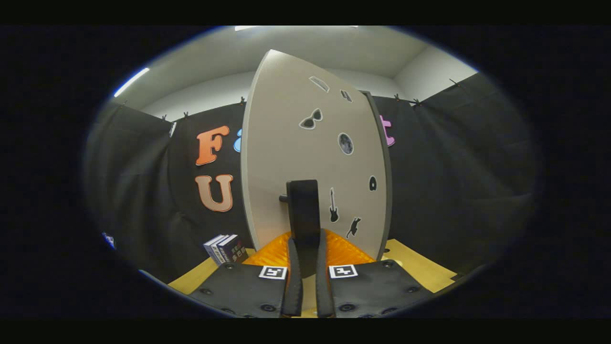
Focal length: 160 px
camera range to the spot at (415, 97):
1651 mm
camera range to the spot at (218, 229):
889 mm
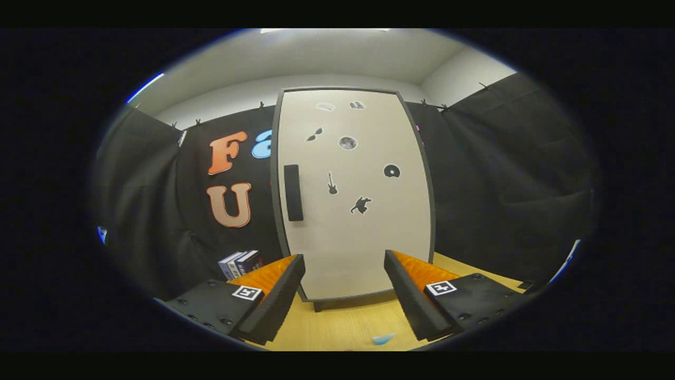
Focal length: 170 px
camera range to the spot at (278, 119):
374 mm
camera range to the spot at (357, 135):
399 mm
